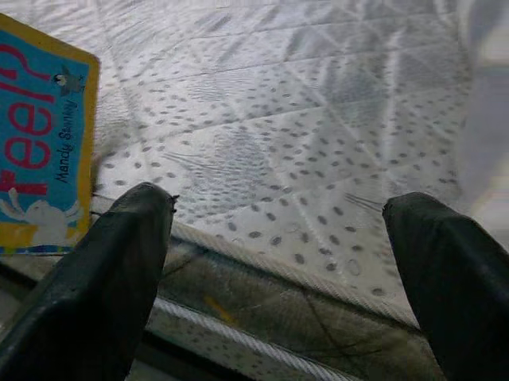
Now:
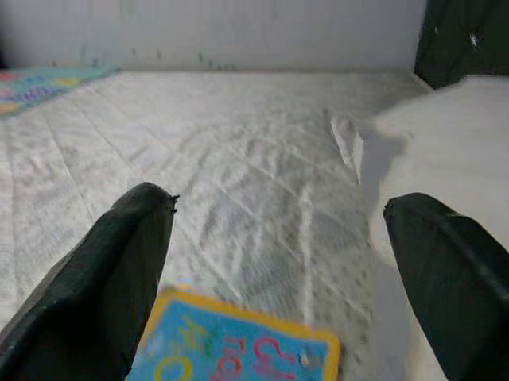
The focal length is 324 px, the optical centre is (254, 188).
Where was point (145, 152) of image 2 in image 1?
out of view
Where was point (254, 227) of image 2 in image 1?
[339, 55]
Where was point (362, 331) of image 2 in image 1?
[443, 147]
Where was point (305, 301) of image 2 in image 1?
[388, 117]
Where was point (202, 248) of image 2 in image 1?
[286, 62]
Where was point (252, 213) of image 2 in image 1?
[338, 44]
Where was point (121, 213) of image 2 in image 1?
on the gripper
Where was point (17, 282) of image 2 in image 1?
[113, 58]
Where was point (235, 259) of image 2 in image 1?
[320, 75]
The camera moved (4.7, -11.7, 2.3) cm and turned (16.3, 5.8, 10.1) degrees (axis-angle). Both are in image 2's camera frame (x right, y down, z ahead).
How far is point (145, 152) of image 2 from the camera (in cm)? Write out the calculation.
Same point in image 1: out of view, so can't triangulate
Depth: about 67.0 cm
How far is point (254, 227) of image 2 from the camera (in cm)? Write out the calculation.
Same point in image 1: (339, 55)
Lens distortion: small
Corrected for the turn = (339, 55) rotated by (-16.3, -5.8, -10.1) degrees = (285, 146)
Parallax in y = 146 - 227 = -81 px
Pixels from centre = 146 - 188 = -42 px
Depth = (focal length * move down - pixels from centre * move ahead) / parallax = (324 * (-11.7) - (-42) * 2.3) / (-81) = (-3790.8 - (-96.6)) / (-81) = -3694.2 / (-81) = 45.6 cm
